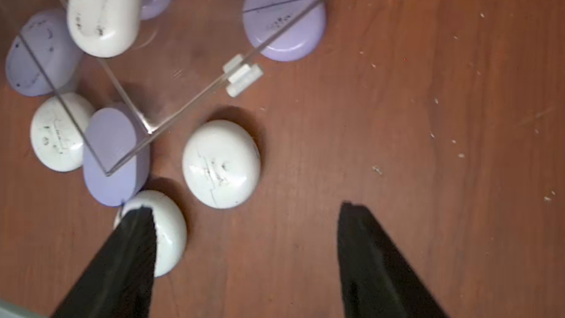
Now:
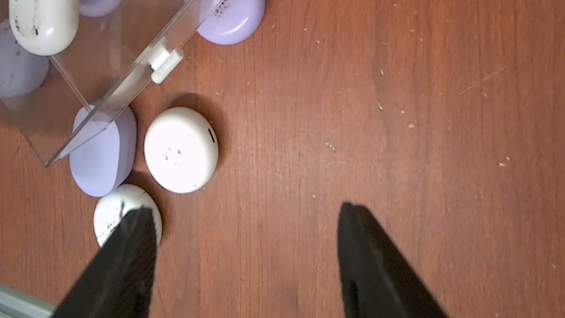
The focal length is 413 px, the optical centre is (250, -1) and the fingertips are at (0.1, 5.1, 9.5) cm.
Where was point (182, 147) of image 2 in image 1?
[226, 162]
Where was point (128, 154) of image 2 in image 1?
[145, 160]
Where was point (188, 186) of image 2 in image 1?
[227, 202]
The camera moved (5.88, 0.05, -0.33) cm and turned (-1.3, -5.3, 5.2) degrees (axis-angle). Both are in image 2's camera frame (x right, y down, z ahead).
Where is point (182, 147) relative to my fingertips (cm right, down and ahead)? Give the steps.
Match in image 1: (226, 162)
Lens distortion: small
With the camera's turn undone = (226, 162) rotated by (1.3, 5.3, -5.2) degrees = (279, 151)
Disparity in x = 279 - 182 = 97 px
Pixels from centre = 279 - 250 = 29 px
Depth = (focal length * move right - pixels from centre * move ahead) / disparity = (413 * 5.88 - 29 * (-0.33)) / 97 = (2428.44 - (-9.57)) / 97 = 2438.01 / 97 = 25.1 cm
Right of the camera ~ -4.2 cm
Down from the camera ~ 8.5 cm
From the fingertips = (right, down, depth) - fingertips = (-4.2, 8.5, 25.1) - (0.1, 5.1, 9.5) = (-4.3, 3.4, 15.6) cm
Would the fingertips close on that exact spot? no
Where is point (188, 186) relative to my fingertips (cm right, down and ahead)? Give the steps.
Match in image 1: (227, 202)
Lens distortion: small
With the camera's turn undone = (227, 202) rotated by (1.3, 5.3, -5.2) degrees = (283, 190)
Disparity in x = 283 - 188 = 95 px
Pixels from centre = 283 - 250 = 33 px
Depth = (focal length * move right - pixels from centre * move ahead) / disparity = (413 * 5.88 - 33 * (-0.33)) / 95 = (2428.44 - (-10.89)) / 95 = 2439.33 / 95 = 25.7 cm
Right of the camera ~ -3.9 cm
Down from the camera ~ 10.9 cm
From the fingertips = (right, down, depth) - fingertips = (-3.9, 10.9, 25.7) - (0.1, 5.1, 9.5) = (-4.0, 5.8, 16.2) cm
Would the fingertips close on that exact spot? no
